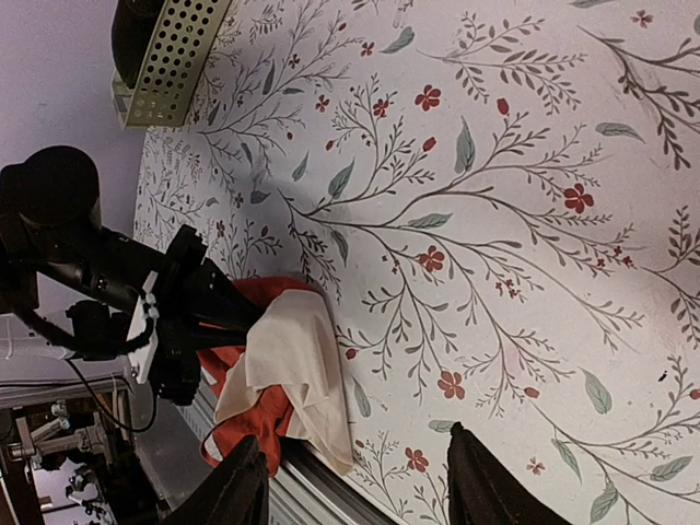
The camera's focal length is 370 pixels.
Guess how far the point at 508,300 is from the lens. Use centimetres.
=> I'd say 17.9 centimetres.
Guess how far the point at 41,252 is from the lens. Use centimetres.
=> I'd say 18.8 centimetres.
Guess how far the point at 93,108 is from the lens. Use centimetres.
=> I'd say 53.3 centimetres.
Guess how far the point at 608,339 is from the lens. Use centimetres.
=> I'd say 14.4 centimetres.
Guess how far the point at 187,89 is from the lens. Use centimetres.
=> I'd say 41.4 centimetres.
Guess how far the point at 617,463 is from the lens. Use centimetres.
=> I'd say 13.5 centimetres.
